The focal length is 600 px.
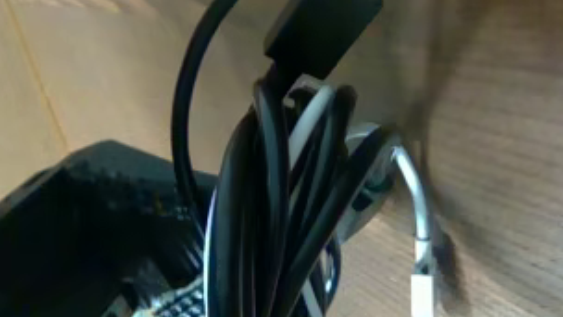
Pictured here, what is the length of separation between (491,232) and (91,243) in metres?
0.115

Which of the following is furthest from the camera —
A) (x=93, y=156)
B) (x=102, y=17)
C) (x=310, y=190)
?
(x=102, y=17)

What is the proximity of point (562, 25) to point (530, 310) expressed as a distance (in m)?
0.072

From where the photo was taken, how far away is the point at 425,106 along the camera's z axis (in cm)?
15.5

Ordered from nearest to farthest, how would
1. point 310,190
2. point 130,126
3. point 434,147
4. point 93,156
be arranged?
1. point 310,190
2. point 434,147
3. point 93,156
4. point 130,126

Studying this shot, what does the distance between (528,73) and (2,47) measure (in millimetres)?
719

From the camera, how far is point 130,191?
0.171 m

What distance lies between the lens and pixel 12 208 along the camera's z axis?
0.162 m

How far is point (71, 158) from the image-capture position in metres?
0.185

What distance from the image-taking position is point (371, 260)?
209 millimetres

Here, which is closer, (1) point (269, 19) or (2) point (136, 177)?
(2) point (136, 177)

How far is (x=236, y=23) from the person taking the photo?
0.223 m

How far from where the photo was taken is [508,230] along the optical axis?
14.7 centimetres

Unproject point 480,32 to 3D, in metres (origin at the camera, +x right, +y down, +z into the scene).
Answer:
(0.040, -0.026, 0.131)

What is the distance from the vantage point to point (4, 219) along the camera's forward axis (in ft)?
0.522

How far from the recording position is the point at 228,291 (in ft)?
0.294

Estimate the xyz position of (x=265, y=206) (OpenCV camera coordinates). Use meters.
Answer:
(-0.003, 0.009, 0.106)

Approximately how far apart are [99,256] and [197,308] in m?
0.035

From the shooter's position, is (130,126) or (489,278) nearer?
(489,278)

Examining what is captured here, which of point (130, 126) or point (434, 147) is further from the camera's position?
point (130, 126)

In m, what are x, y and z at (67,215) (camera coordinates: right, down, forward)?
(-0.065, 0.018, 0.177)
